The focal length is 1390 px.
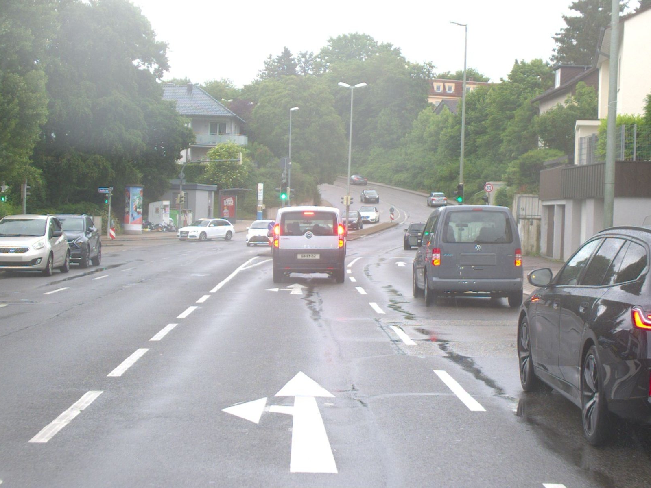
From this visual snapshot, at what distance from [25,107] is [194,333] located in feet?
99.4

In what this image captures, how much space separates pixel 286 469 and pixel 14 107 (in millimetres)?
39747

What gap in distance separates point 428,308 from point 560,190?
3317 centimetres

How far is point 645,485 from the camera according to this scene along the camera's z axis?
8248 millimetres

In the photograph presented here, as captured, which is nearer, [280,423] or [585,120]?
[280,423]

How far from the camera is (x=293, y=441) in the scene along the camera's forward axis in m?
9.61

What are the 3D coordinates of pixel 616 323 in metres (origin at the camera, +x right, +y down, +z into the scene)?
(1.75, 0.47, 8.41)

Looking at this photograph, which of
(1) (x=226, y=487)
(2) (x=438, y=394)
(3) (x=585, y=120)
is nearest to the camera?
(1) (x=226, y=487)

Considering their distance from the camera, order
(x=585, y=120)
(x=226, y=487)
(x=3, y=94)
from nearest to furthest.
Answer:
1. (x=226, y=487)
2. (x=3, y=94)
3. (x=585, y=120)

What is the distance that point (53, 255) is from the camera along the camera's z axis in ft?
117

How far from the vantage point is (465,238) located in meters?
24.3

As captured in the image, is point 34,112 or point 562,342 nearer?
point 562,342

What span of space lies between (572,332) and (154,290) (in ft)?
70.0

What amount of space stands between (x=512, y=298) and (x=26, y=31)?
27928 millimetres

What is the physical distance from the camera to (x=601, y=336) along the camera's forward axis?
27.2 ft

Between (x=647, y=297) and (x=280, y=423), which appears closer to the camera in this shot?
(x=647, y=297)

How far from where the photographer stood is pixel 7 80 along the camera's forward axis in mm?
46759

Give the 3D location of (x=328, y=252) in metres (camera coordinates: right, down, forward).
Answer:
(0.06, 0.21, 33.00)

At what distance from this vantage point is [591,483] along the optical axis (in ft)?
27.1

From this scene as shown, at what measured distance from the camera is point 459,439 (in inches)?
387

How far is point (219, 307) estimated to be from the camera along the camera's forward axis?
23.8m

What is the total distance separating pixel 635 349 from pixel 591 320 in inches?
15.8

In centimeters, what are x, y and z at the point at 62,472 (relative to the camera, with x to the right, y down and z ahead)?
(-159, 137, 840)
